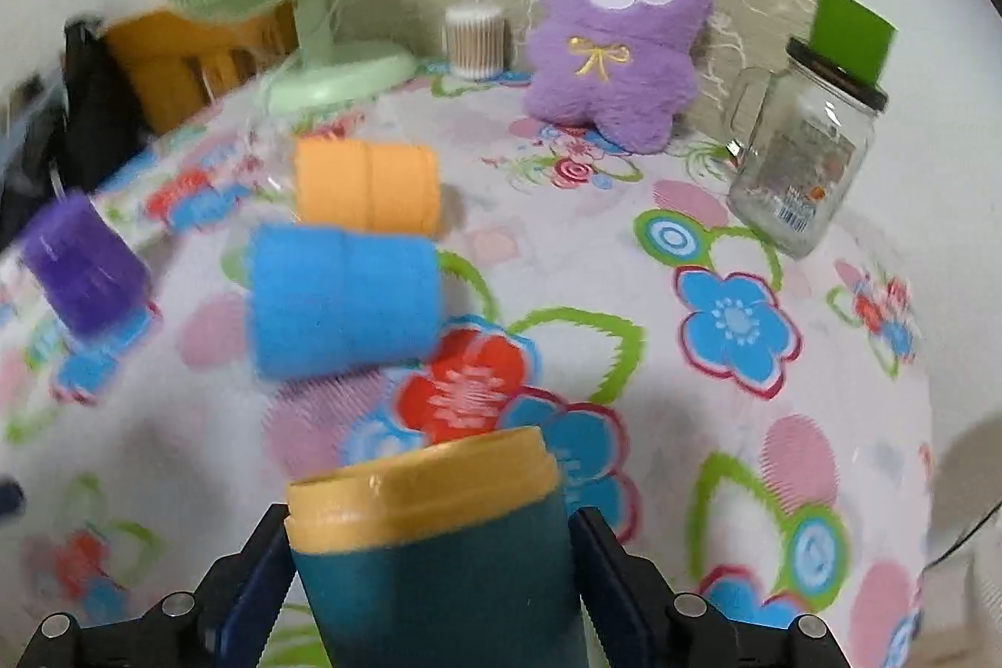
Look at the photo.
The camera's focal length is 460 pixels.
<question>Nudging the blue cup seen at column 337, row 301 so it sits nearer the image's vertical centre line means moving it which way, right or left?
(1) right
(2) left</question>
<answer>1</answer>
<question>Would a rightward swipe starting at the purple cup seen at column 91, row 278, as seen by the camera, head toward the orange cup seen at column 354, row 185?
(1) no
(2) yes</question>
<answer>2</answer>
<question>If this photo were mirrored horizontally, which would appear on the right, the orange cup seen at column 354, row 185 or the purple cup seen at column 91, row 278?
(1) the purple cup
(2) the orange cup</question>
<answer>1</answer>
